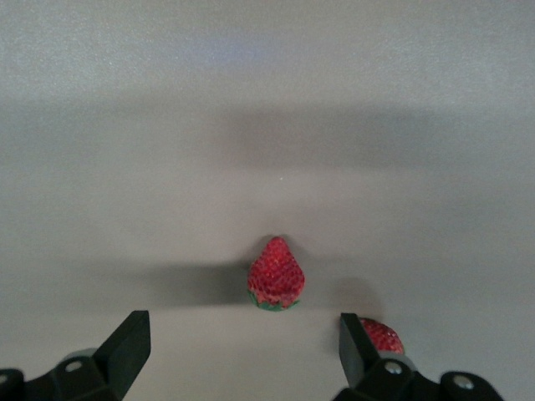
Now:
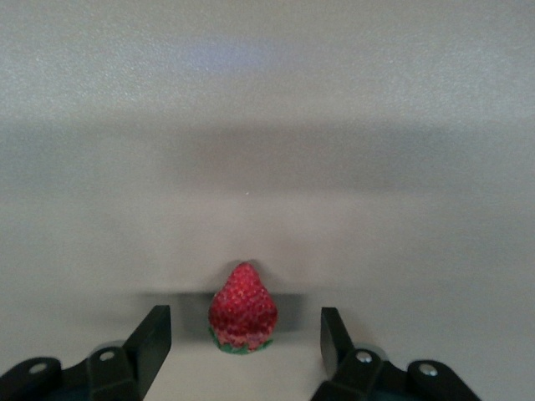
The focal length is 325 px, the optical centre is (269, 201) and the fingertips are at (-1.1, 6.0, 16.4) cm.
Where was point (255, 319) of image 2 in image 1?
[288, 282]
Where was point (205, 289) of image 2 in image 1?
[242, 258]
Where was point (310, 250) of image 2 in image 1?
[331, 226]
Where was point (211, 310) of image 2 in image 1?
[250, 275]
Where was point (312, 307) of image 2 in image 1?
[331, 274]
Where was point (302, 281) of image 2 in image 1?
[324, 252]
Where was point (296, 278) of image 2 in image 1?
[319, 250]
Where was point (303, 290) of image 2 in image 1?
[325, 260]
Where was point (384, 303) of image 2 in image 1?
[391, 273]
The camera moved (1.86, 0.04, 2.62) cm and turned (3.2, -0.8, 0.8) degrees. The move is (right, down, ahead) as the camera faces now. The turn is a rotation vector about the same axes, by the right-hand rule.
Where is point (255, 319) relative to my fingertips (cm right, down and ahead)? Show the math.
Same point in image 1: (288, 282)
Lens distortion: small
With the camera's turn undone = (288, 282) rotated by (-3.2, 0.8, -0.8) degrees = (294, 301)
Disparity in x = 294 - 255 = 39 px
Pixels from centre = 294 - 269 = 25 px
Depth = (focal length · move right - pixels from centre · move ahead) / disparity = (325 · 1.86 - 25 · 2.62) / 39 = (604.5 - 65.5) / 39 = 539 / 39 = 13.8 cm
Right of the camera = (x - centre x) · depth / focal length = (255 - 269) · 13.8 / 325 = -0.6 cm
Down from the camera = (y - centre y) · depth / focal length = (319 - 201) · 13.8 / 325 = 5.0 cm
From the fingertips = (right, down, depth) - fingertips = (-0.6, 5.0, 13.8) - (-1.1, 6.0, 16.4) = (0.5, -1.0, -2.6) cm
Is that point where the fingertips would close? maybe
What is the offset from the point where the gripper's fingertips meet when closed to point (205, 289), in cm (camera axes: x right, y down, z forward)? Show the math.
Same point in image 1: (242, 258)
Lens distortion: small
With the camera's turn undone = (242, 258) rotated by (-3.2, 0.8, -0.8) degrees = (247, 277)
Disparity in x = 247 - 205 = 42 px
Pixels from centre = 247 - 269 = -22 px
Depth = (focal length · move right - pixels from centre · move ahead) / disparity = (325 · 1.86 - (-22) · 2.62) / 42 = (604.5 - (-57.64)) / 42 = 662.14 / 42 = 15.8 cm
Right of the camera = (x - centre x) · depth / focal length = (205 - 269) · 15.8 / 325 = -3.1 cm
Down from the camera = (y - centre y) · depth / focal length = (289 - 201) · 15.8 / 325 = 4.3 cm
From the fingertips = (right, down, depth) - fingertips = (-3.1, 4.3, 15.8) - (-1.1, 6.0, 16.4) = (-2.0, -1.7, -0.6) cm
Is that point where the fingertips would close? maybe
